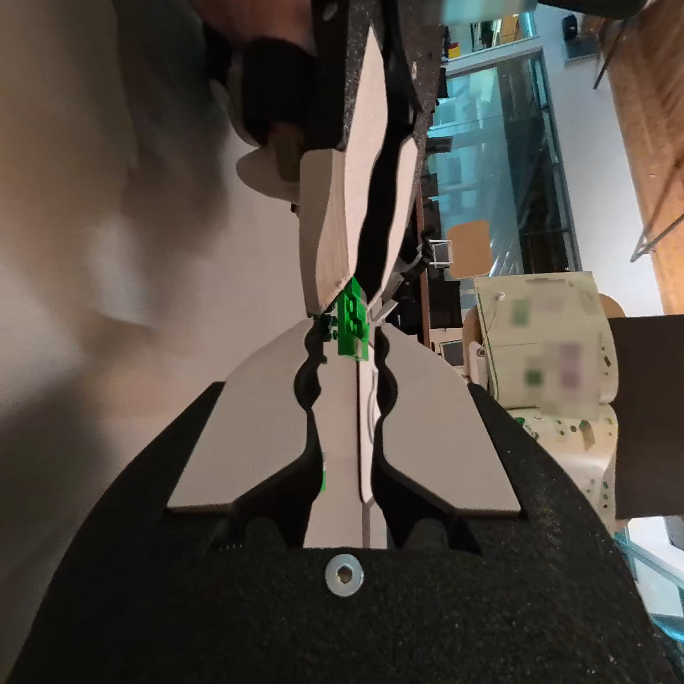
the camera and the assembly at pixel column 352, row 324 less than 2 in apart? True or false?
false
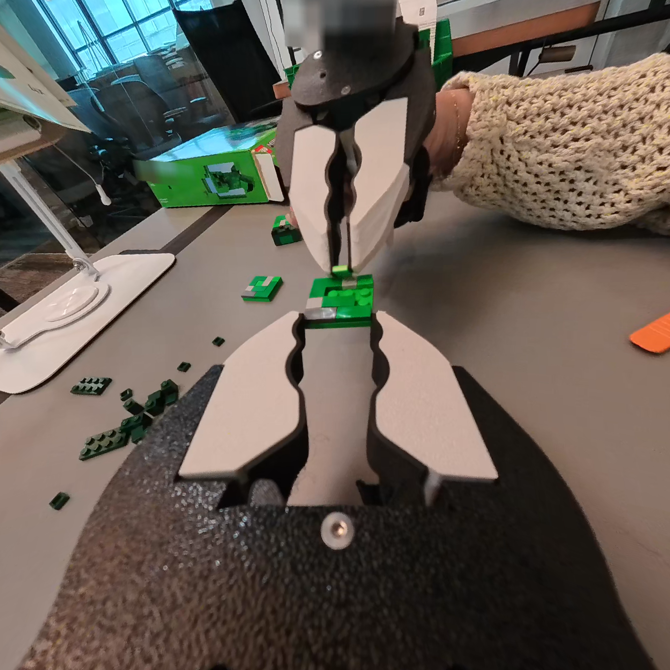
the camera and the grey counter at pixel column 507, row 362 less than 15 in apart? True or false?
true
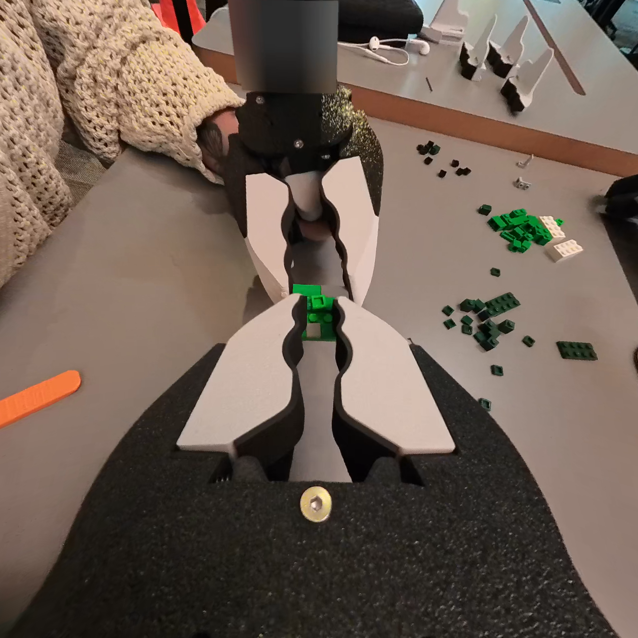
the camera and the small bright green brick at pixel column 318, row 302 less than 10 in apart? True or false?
true
